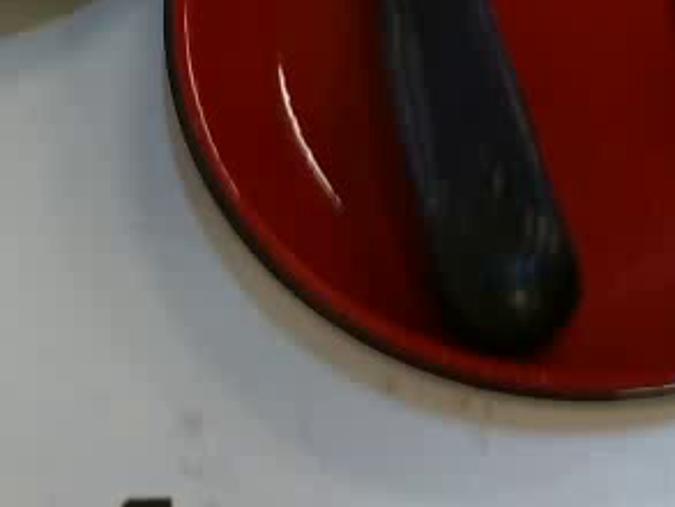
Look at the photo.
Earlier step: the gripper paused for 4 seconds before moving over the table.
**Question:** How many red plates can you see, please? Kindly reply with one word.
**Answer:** One

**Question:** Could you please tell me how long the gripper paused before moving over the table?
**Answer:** 4 seconds

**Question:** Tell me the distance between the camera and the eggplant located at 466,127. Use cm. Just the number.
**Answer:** 39.8

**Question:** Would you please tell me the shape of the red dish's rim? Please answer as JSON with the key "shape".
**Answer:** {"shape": "curved"}

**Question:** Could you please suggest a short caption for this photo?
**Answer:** Dark object on glossy dish

